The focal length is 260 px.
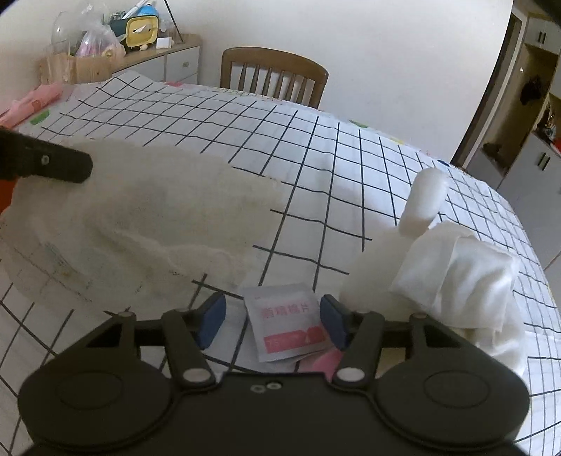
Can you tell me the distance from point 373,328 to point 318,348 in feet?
0.265

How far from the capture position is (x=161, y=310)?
6.08 inches

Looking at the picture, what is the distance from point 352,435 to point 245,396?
0.97 inches

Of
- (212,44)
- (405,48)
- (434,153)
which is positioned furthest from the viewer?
(434,153)

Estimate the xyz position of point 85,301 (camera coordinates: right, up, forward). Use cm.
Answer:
(-13.5, -4.4, 14.6)

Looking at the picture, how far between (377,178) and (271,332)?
0.847ft

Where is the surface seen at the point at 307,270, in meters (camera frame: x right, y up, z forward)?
(0.025, -0.024, 0.201)

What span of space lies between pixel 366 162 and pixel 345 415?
0.356 meters

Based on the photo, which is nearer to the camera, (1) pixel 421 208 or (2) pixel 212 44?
(1) pixel 421 208

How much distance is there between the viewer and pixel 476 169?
218.0 centimetres

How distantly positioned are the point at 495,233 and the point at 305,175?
1.077 feet

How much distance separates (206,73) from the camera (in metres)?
1.014

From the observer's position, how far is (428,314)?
0.092m

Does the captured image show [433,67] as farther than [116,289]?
Yes

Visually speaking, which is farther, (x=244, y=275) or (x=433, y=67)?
(x=433, y=67)

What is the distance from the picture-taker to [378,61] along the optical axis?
849mm

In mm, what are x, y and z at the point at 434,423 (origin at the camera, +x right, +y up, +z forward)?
(32, -37, 35)

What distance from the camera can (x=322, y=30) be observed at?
2.638ft

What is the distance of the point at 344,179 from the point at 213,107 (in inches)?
9.81

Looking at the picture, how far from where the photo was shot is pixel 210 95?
0.428 m

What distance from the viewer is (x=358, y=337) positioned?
74mm

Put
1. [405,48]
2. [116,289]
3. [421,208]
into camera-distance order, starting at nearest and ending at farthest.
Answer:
[421,208] → [116,289] → [405,48]

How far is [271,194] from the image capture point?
25.7 centimetres
